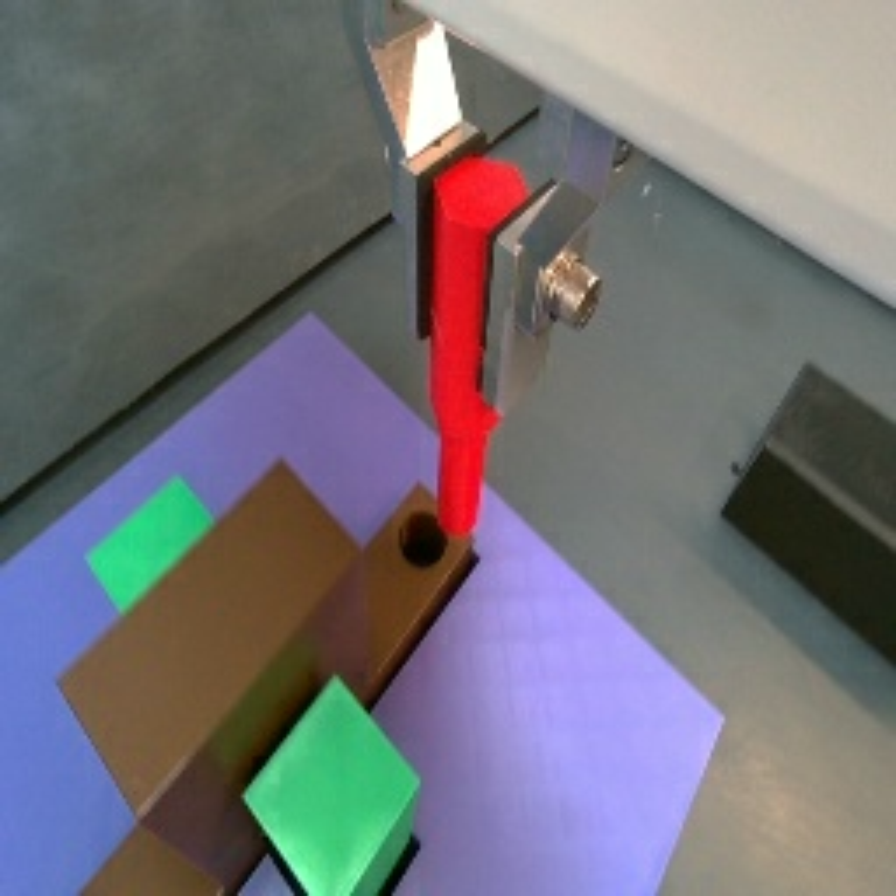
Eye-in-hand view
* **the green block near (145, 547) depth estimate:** 16 cm
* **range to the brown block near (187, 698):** 11 cm
